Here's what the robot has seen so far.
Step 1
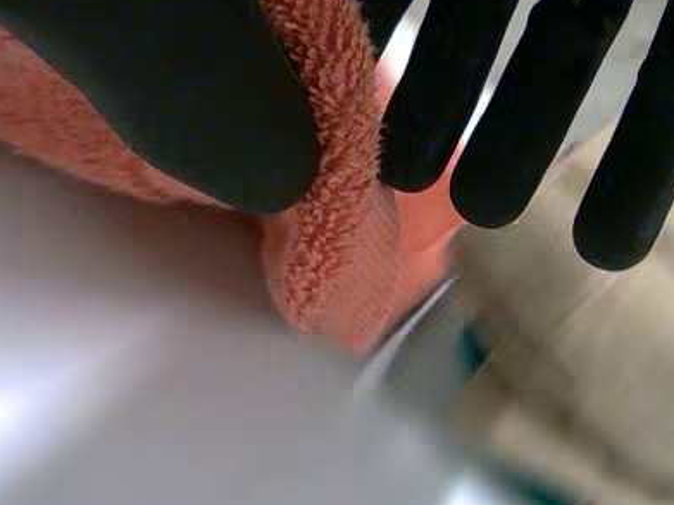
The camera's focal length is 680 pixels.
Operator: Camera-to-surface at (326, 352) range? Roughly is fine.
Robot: The camera is 205mm from the surface at (326, 352).
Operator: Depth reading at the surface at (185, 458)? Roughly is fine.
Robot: Looks like 160mm.
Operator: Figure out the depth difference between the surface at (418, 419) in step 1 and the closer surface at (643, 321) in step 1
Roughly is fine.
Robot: Something like 45mm.
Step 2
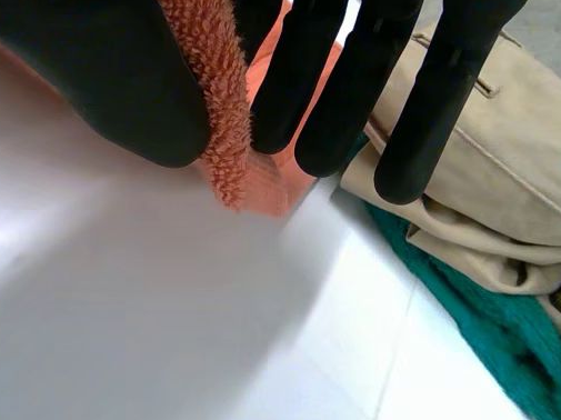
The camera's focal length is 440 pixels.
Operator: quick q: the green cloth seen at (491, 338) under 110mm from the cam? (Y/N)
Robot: N
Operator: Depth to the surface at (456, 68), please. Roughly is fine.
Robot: Somewhere near 114mm.
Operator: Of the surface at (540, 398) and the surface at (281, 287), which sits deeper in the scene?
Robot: That's the surface at (540, 398).
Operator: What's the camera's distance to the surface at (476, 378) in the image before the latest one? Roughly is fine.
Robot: Depth: 213mm.
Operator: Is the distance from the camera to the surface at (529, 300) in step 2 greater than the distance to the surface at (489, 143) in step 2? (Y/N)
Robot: Y
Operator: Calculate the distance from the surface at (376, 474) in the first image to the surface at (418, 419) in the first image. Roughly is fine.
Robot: Straight line: 28mm.
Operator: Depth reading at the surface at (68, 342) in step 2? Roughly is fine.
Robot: It's 128mm away.
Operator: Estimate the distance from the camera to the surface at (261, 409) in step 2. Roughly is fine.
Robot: Roughly 153mm.
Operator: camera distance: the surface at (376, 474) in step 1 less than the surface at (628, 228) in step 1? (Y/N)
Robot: N
